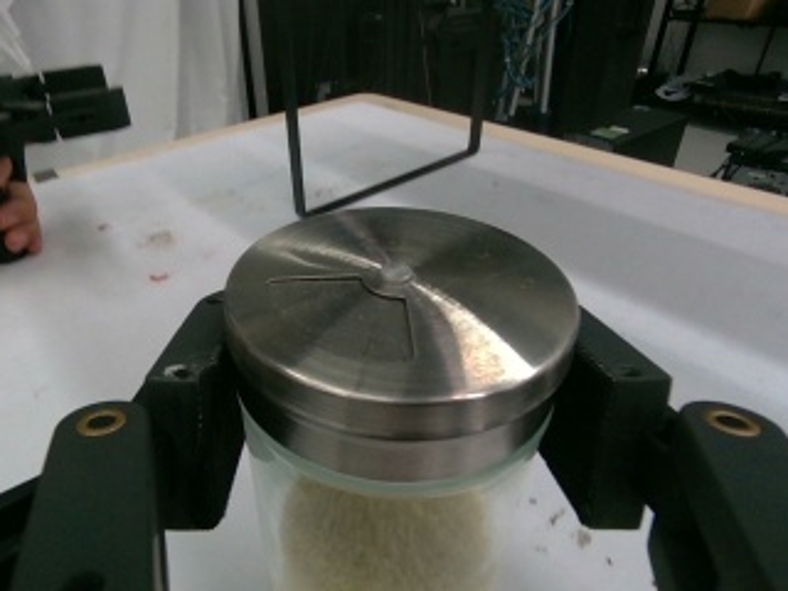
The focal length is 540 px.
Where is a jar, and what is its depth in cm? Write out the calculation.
Pixel: (402, 313)
Endpoints: (242, 398), (550, 398)
Apparent span = 550 - 242 = 308 px
True span ~ 4.3 cm
Distance = focal length * true span / apparent span = 540 * 4.3 / 308 = 7.5 cm
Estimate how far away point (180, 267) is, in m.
0.343
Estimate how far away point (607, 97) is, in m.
2.185
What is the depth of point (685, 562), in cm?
6.4
